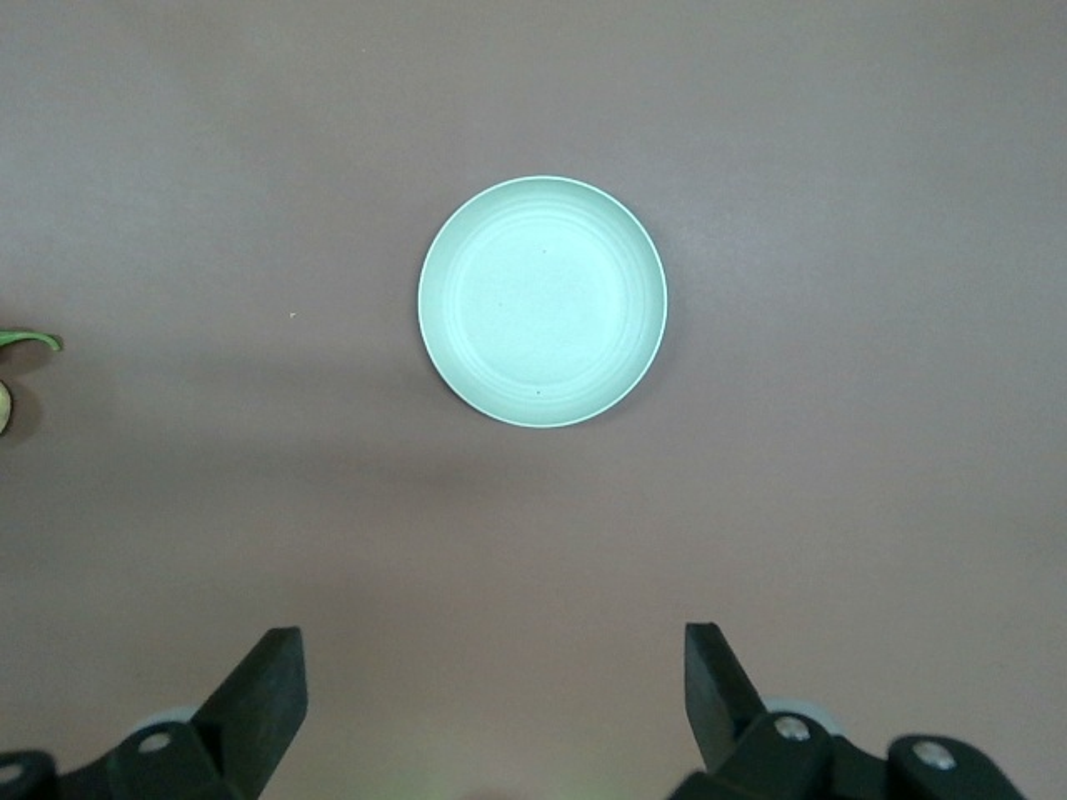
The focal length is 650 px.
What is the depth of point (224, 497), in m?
0.641
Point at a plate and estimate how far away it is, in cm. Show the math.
Pixel: (542, 284)
Edges: (542, 177), (542, 427)
Span in pixels = 427 − 177 = 250 px
Actual span ≈ 22.7 cm
Distance from the camera = focal length × actual span ÷ span in pixels = 650 × 22.7 ÷ 250 = 59.0 cm
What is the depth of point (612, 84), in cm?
57.5
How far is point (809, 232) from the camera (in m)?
0.590
